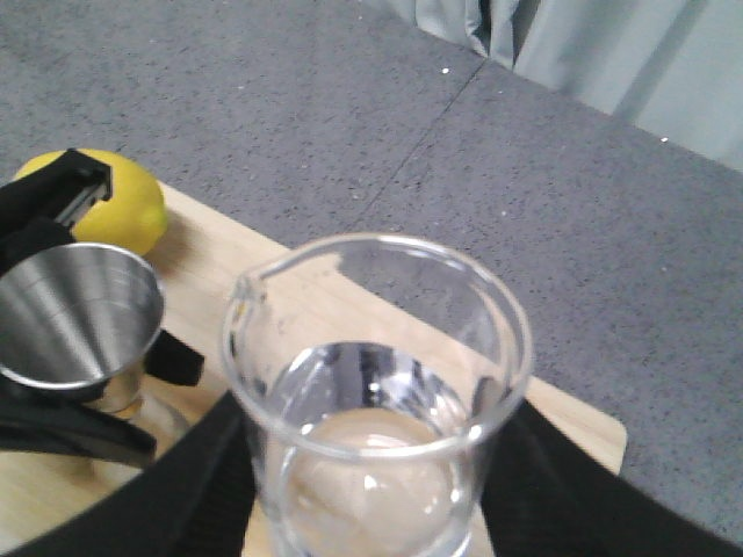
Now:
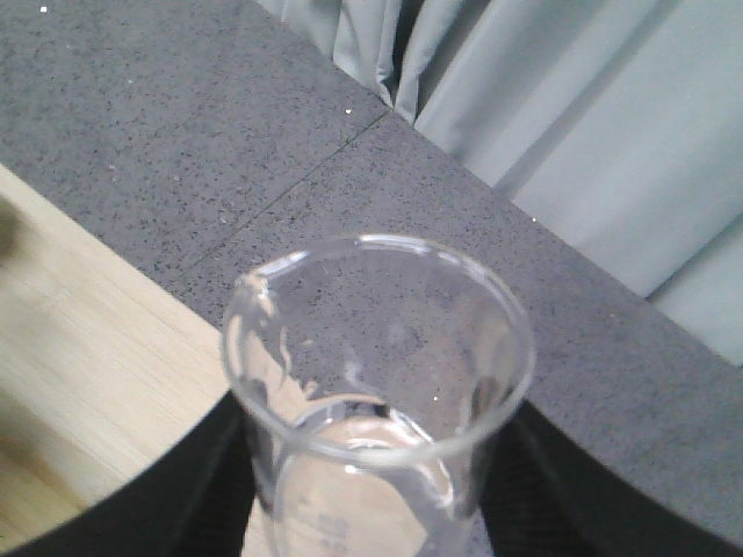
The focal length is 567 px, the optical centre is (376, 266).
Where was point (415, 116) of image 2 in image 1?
[513, 60]
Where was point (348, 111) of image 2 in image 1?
[446, 71]
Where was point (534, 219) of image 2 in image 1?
[664, 139]
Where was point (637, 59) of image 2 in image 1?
out of view
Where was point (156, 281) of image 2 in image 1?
hidden
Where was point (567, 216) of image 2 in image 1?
[700, 127]
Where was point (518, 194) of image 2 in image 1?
[641, 116]
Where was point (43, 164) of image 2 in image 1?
[189, 175]
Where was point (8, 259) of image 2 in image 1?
[185, 261]
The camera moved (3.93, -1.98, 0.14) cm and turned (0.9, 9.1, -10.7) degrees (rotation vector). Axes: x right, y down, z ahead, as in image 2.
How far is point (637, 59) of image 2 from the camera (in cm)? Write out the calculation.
In image 1: out of view, so can't triangulate
Depth by eye ~ 48.6 cm
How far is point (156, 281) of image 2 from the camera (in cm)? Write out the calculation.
In image 1: hidden, so can't triangulate
Depth by eye ~ 36.4 cm
